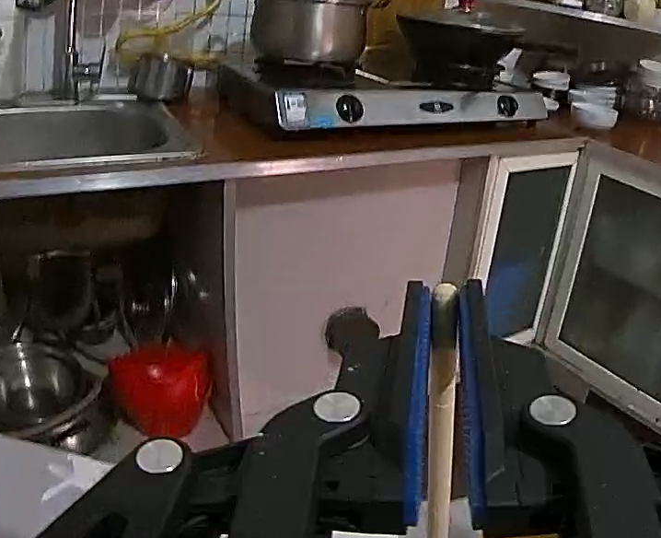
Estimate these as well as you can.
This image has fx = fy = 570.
What's the depth of the point at (66, 190) in this frame, in centimetres? A rough figure will do. Write numbers in words.
seventy-six centimetres
Distance of the point at (383, 133) relative to the point at (272, 293), in centimetres? A rough figure will do. Write numbers in words.
thirty-eight centimetres
the depth at the point at (570, 216), in centimetres? A rough figure will do. Write numbers in words.
one hundred thirty-nine centimetres
So how far away from us is the point at (439, 138) in this picture, in centimetres? A rough figure will do. Write numbers in words.
one hundred eleven centimetres
What's the distance from my viewpoint to the point at (4, 318), in centimetres? A rough figure will do. Write numbers in words.
one hundred twenty-four centimetres
